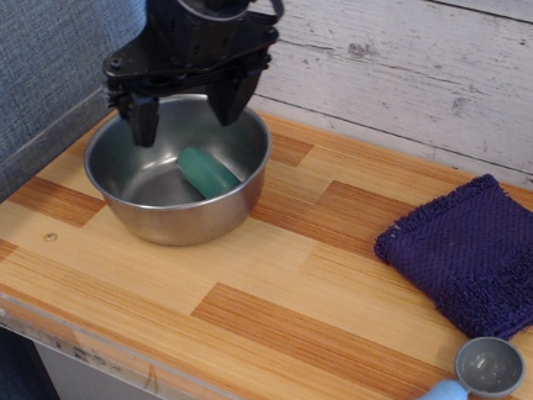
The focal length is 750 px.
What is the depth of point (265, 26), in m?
0.427
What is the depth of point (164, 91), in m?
0.414
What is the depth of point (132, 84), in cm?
39.2
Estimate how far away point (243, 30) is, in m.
0.420
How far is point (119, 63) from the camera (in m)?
0.382
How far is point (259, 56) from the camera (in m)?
0.438
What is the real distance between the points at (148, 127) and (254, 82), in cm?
6.7
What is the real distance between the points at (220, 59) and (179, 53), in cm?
2.4
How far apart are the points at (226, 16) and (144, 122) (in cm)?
8.5
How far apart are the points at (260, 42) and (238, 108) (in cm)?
4.8
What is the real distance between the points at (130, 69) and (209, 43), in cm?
4.2
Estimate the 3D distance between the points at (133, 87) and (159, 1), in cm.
4.6
